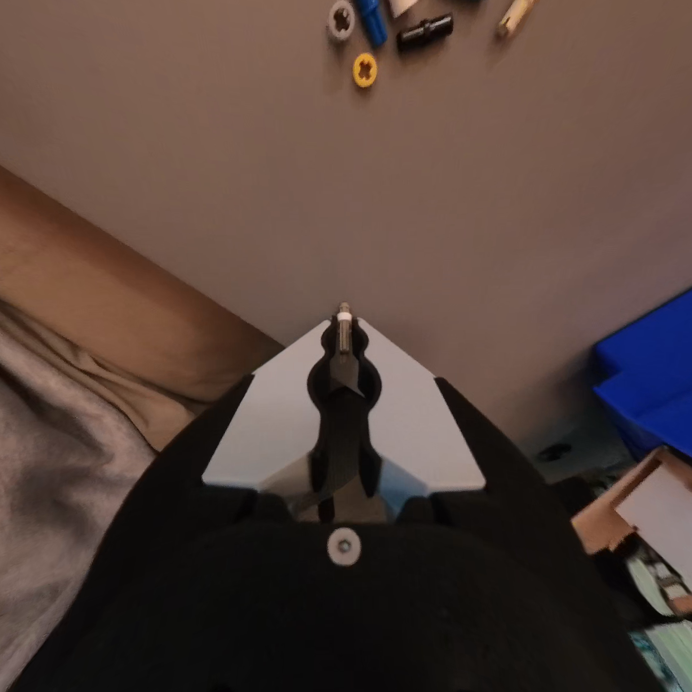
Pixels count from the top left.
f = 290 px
Tell me how far into the scene point (226, 97) sits, measured from the camera. [centimeters] No need to be exact. Tell me briefly. -> Around 9 cm.
the depth at point (192, 266)? [centimeters] No need to be exact. Answer in a sentence. -> It's roughly 13 cm from the lens.
closest to cam between point (494, 30) and point (676, 682)? Answer in a sentence. -> Point (494, 30) is closer.
please estimate depth for point (142, 450)
[centimeters] No need to be exact. Tell me briefly. -> About 19 cm from the camera.
Please tell me the depth of point (195, 420) as seen from the camera. [centimeters] No need to be exact. Tell me briefly. -> Roughly 8 cm.
Point (676, 682) from point (195, 420), distance? [centimeters] No need to be exact. Tell me briefly. -> 514 cm or so.
